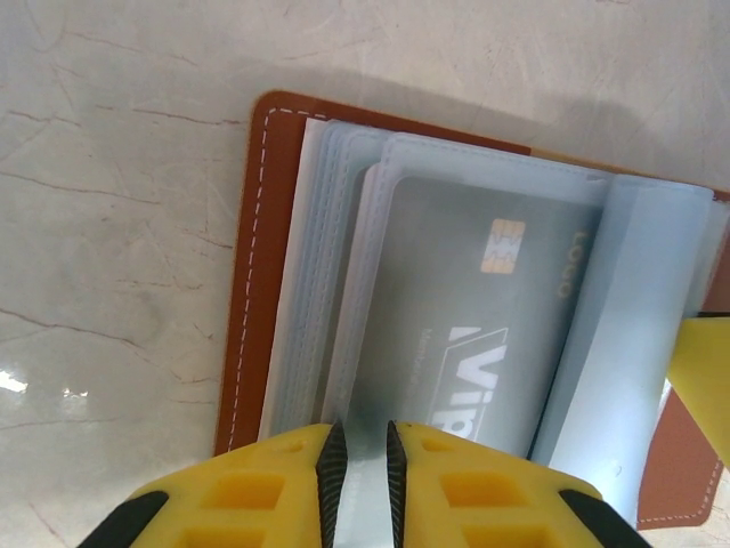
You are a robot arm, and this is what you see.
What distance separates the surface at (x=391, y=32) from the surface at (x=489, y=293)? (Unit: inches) Around 2.2 inches
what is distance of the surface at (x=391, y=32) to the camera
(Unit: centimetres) Around 8.4 centimetres
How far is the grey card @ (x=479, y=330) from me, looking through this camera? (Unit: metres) Around 0.096 metres
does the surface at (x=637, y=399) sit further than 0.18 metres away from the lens No
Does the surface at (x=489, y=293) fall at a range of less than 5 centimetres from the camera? No
